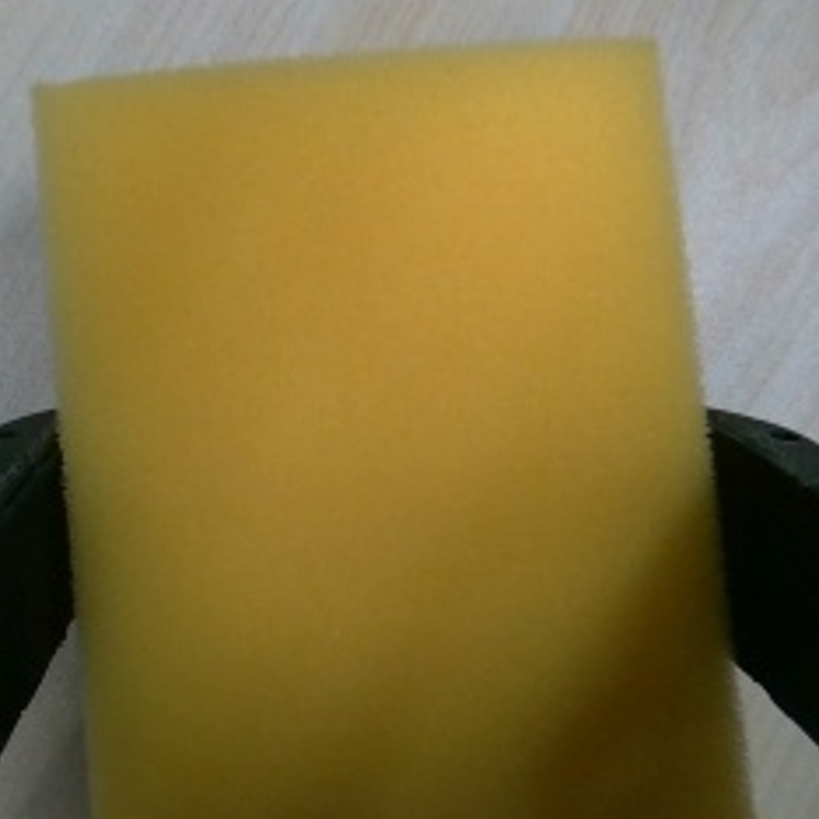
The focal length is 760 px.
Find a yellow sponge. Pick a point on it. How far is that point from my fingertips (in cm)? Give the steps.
Where the fingertips would meet: pixel (380, 449), depth: about 11.4 cm
Yellow sponge: pixel (383, 439), depth: about 7.4 cm
Forward = object depth - fingertip depth = 7.4 - 11.4 = -4.0 cm
Right of the fingertips: about -0.3 cm
Down from the fingertips: about -0.4 cm
Straight-line distance = sqrt(forward^2 + right^2 + down^2) = sqrt((-4.0)^2 + (-0.3)^2 + (-0.4)^2) = 4.0 cm
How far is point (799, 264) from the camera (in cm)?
11.8
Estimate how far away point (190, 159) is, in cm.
7.5
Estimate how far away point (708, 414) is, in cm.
8.8
